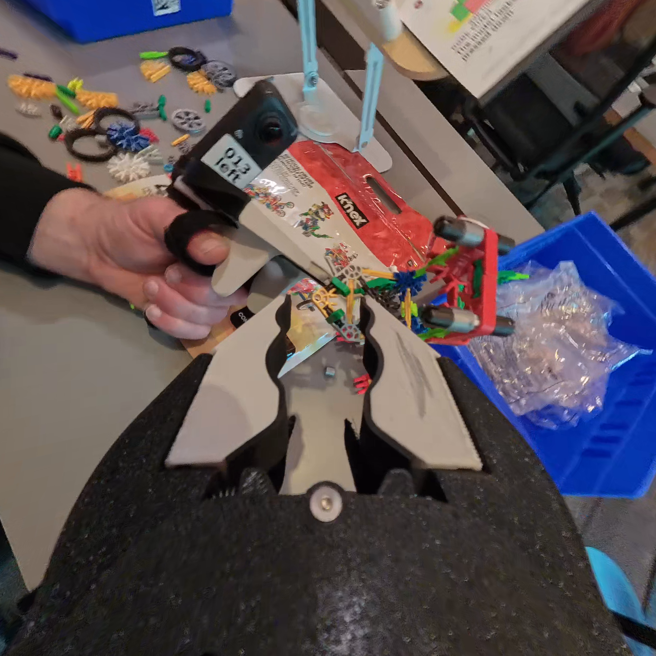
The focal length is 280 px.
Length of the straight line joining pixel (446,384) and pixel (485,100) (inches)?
10.2 inches
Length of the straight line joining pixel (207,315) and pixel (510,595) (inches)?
8.3 inches
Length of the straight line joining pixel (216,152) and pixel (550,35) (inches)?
10.4 inches
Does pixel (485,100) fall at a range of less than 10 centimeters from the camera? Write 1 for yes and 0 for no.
0
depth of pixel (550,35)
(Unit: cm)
20.4 centimeters
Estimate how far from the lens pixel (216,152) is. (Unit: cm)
21.1 centimeters
